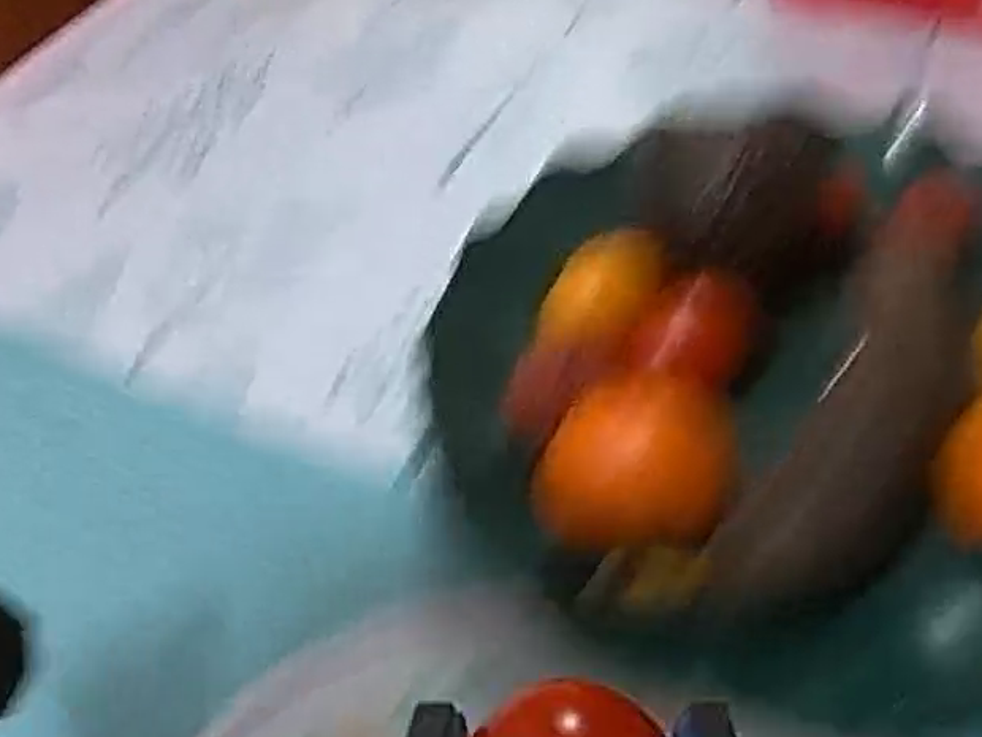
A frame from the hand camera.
- The green plate near 955,636 never gets reached by a sideways scan starting at the image centre if the scan goes which way, right or left?
- left
- With 12 o'clock as straight ahead, which is closer to the direction of the green plate near 955,636 for a viewer at the camera looking where it looks: 9 o'clock or 3 o'clock?
- 3 o'clock
- The orange near 639,465 would fall on which page of a book spread, left or right, if the image is printed as-is?
- right
